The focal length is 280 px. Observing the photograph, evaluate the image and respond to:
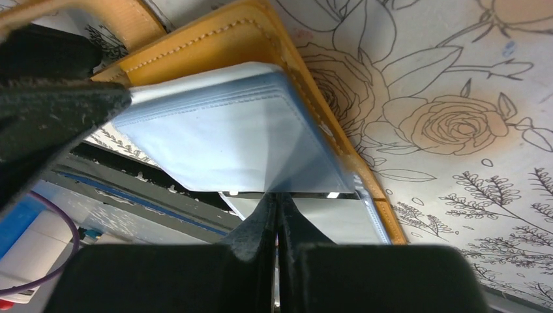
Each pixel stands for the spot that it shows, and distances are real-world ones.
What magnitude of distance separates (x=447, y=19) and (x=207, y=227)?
249mm

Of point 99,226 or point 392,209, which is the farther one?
point 99,226

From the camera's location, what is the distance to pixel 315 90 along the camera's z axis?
8.2cm

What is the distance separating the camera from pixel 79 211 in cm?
44.3

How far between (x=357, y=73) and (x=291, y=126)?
25mm

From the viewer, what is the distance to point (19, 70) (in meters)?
0.090

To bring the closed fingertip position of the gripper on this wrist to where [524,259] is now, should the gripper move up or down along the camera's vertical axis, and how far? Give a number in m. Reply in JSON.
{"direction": "down", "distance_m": 0.031}

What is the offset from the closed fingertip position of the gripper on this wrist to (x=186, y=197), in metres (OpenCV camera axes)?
(-0.071, 0.011, 0.069)

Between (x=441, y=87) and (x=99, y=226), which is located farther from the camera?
(x=99, y=226)

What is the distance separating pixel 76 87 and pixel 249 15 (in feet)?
0.188

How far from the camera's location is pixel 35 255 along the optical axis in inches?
21.19

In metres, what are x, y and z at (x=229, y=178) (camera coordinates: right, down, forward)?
(-0.023, 0.009, 0.132)

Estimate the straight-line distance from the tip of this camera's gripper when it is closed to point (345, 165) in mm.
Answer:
52

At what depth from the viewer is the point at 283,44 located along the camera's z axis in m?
0.073

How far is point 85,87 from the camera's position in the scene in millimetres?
86

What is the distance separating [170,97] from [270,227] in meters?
0.057

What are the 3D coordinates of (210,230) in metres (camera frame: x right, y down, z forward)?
(-0.066, 0.067, 0.269)

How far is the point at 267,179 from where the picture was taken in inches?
4.84

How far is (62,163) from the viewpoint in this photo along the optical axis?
0.254 meters

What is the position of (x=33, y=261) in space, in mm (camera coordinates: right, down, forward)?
(-470, 194, 533)

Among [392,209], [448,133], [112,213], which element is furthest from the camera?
[112,213]

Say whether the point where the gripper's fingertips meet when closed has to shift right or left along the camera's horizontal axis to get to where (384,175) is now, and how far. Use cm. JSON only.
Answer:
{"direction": "right", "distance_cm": 4.4}

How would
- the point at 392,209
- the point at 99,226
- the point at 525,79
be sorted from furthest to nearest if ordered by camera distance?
the point at 99,226 > the point at 392,209 > the point at 525,79

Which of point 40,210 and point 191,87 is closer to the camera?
point 191,87

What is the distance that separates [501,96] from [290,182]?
0.249 ft

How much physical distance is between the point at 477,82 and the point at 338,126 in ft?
0.127

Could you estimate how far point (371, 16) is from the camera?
66mm
